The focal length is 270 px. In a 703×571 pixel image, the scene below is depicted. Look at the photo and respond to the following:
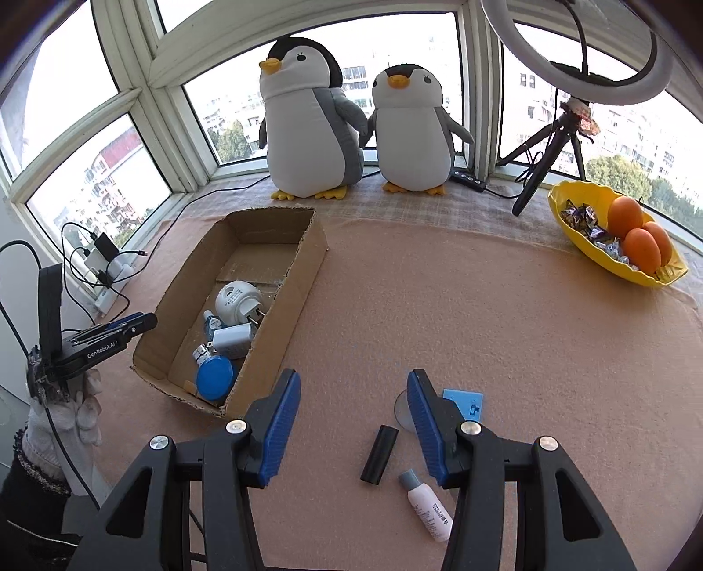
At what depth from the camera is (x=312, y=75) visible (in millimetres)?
292

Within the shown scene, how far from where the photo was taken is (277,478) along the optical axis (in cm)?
20.6

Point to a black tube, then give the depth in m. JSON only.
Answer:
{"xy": [378, 453], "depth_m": 0.197}

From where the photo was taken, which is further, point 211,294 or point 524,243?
point 211,294

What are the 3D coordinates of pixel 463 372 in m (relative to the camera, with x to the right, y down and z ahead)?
(0.104, 0.063, 0.235)

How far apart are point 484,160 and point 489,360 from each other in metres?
0.34

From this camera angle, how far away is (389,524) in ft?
0.55

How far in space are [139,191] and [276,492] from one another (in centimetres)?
75.3

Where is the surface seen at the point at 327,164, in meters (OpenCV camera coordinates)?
(-0.041, -0.228, 0.397)

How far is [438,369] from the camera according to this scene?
24.2 cm

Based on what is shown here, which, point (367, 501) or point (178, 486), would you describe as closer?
point (178, 486)

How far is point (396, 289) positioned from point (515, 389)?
169mm

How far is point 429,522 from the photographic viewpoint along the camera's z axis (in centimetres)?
15.2

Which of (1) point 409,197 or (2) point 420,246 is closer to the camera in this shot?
(2) point 420,246

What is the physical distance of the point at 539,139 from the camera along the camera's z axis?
0.932 feet

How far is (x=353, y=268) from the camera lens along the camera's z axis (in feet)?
1.10

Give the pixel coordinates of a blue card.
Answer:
(463, 402)

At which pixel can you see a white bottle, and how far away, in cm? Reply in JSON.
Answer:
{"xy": [428, 505], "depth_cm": 16.0}

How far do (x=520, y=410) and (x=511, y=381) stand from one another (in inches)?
1.16

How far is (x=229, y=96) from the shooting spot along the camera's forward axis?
443mm
